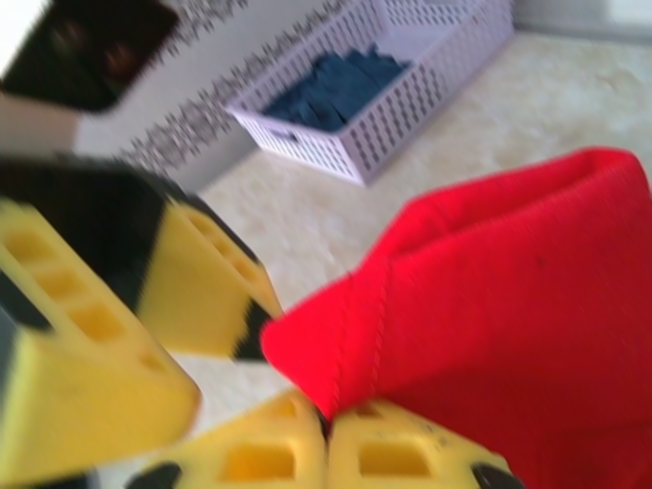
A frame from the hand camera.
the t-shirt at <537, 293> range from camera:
3.9 inches
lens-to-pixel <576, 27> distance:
22.4 inches
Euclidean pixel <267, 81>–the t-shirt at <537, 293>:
24.9 inches
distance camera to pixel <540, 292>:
3.9 inches
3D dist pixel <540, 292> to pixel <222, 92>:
26.2 inches
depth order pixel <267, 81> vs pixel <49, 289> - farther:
pixel <267, 81>
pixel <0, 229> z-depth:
3.9 inches
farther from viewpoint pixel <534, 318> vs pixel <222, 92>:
pixel <222, 92>
